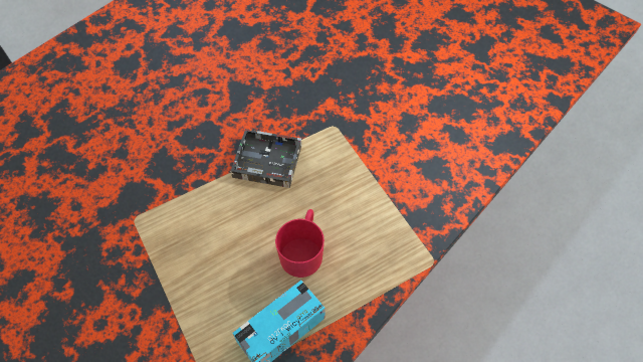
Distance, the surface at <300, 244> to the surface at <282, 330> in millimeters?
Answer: 176
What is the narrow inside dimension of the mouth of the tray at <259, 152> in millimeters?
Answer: 90
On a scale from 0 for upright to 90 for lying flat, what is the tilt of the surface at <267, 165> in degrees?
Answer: 90
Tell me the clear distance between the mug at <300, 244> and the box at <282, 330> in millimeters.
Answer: 23
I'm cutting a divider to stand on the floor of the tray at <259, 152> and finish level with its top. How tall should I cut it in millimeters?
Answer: 18
